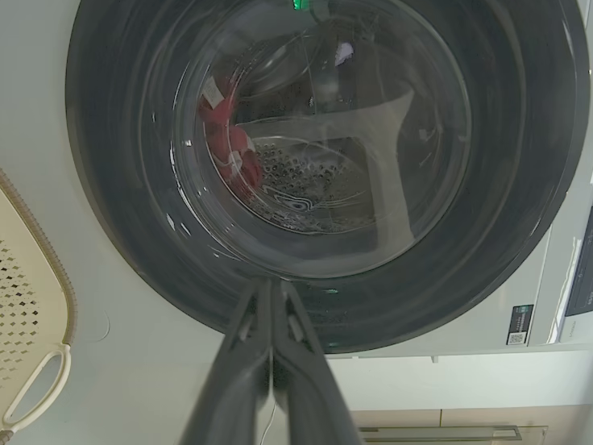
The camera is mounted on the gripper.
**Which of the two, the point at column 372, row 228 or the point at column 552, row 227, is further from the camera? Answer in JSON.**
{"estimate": "point at column 372, row 228"}

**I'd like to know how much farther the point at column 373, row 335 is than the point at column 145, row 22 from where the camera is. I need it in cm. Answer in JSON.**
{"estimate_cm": 9.5}

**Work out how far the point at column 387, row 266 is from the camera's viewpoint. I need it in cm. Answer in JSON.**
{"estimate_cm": 42.4}

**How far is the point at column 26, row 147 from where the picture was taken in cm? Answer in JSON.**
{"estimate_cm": 39.0}

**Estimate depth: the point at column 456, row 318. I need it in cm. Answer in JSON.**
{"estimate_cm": 39.4}

